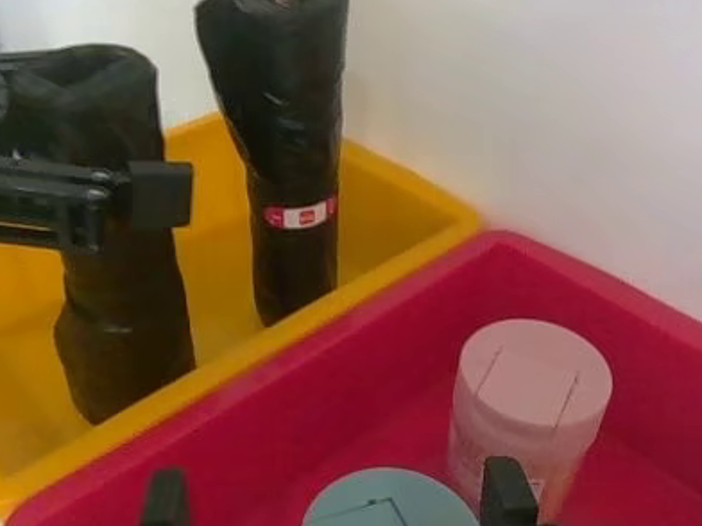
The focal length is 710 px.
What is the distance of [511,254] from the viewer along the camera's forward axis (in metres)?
0.312

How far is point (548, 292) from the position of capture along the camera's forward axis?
303 mm

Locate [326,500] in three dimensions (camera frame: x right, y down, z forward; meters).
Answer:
(-0.007, 0.065, 0.188)

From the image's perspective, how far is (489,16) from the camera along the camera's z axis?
300mm

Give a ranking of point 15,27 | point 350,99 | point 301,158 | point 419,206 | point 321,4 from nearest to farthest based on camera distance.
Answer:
point 321,4
point 301,158
point 419,206
point 350,99
point 15,27

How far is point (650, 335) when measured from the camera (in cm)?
27.6

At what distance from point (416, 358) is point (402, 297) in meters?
0.038

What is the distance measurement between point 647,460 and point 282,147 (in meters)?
0.199

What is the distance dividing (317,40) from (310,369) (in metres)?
0.123

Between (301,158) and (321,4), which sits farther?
(301,158)

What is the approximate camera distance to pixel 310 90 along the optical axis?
280 millimetres

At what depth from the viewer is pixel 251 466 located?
0.256 metres

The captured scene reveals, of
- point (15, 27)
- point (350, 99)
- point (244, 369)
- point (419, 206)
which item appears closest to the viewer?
point (244, 369)

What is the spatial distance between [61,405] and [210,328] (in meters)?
0.083

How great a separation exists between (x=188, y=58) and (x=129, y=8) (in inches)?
2.91

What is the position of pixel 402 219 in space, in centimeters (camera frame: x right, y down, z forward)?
(2.5, -2.1, 35.5)

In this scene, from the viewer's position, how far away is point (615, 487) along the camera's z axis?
284 mm

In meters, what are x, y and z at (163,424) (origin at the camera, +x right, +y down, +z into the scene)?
(-0.062, 0.053, 0.225)

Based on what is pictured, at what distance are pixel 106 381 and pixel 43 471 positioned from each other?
75 millimetres

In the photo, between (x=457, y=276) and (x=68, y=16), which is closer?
(x=457, y=276)

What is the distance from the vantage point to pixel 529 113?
0.305 m

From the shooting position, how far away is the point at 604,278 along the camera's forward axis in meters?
0.297
